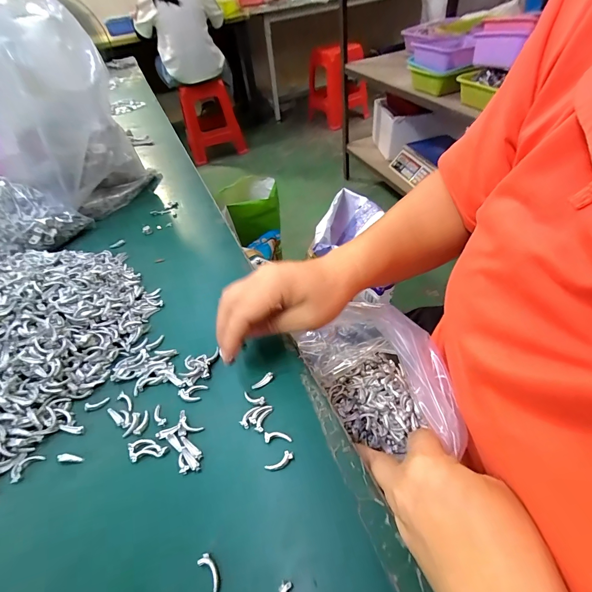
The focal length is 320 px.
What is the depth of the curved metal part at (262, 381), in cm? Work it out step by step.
Endpoints: (252, 389), (272, 373)
Physical size ≈ 2.3 cm
Size in the image = √((272 - 252)² + (389 - 373)²) = 26 px
Depth = focal length × physical size / size in the image = 320 × 2.3 / 26 = 28.3 cm
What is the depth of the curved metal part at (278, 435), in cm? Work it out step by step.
Endpoints: (264, 439), (291, 438)
Physical size ≈ 2.0 cm
Size in the image = √((291 - 264)² + (439 - 438)²) = 27 px
Depth = focal length × physical size / size in the image = 320 × 2.0 / 27 = 23.7 cm
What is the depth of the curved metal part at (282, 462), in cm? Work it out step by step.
Endpoints: (267, 470), (292, 452)
Physical size ≈ 2.2 cm
Size in the image = √((292 - 267)² + (470 - 452)²) = 31 px
Depth = focal length × physical size / size in the image = 320 × 2.2 / 31 = 22.7 cm
